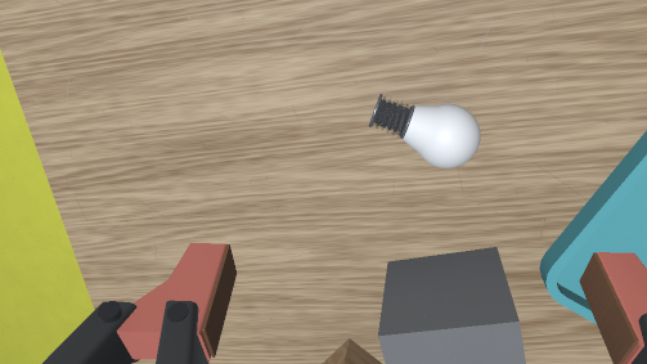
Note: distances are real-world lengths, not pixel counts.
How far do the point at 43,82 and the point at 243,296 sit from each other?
0.163m

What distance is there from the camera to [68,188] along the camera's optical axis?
11.19 inches

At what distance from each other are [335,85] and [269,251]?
10.4 cm

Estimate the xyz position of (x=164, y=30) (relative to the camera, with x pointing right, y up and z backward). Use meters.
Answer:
(-0.080, 0.076, -0.238)

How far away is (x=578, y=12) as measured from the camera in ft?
0.647

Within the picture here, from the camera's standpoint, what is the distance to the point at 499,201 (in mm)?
235

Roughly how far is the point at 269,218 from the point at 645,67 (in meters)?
0.198

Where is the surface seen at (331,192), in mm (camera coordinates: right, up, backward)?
(4, -5, -252)

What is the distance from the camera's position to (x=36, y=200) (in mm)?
1352

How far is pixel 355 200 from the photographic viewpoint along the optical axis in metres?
0.251

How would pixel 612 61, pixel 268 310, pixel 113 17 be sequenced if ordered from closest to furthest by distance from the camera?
pixel 612 61 < pixel 113 17 < pixel 268 310

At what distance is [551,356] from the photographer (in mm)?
262

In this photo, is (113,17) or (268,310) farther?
(268,310)

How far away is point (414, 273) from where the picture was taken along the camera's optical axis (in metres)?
0.242

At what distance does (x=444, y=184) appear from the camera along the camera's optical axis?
23.8cm

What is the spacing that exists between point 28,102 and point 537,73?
267 mm
